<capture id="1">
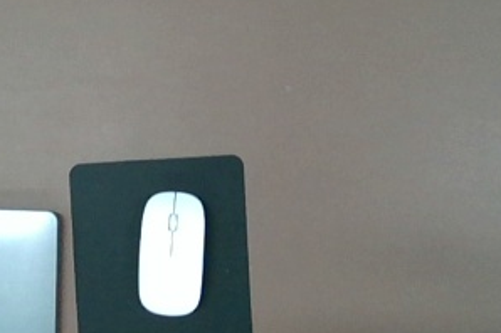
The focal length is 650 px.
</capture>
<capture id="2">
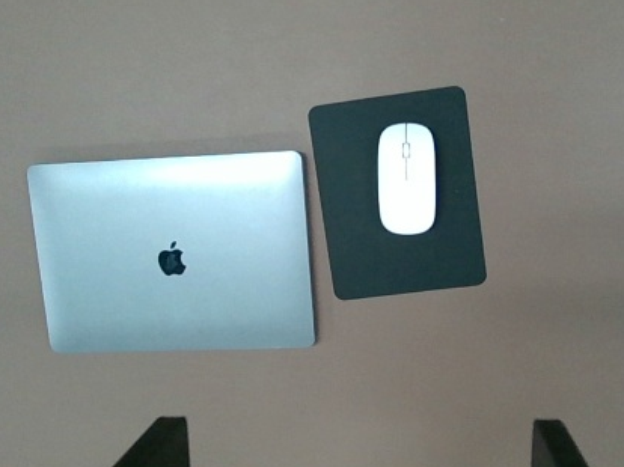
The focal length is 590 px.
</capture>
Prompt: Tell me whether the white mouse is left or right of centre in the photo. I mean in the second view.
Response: right

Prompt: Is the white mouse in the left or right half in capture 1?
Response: left

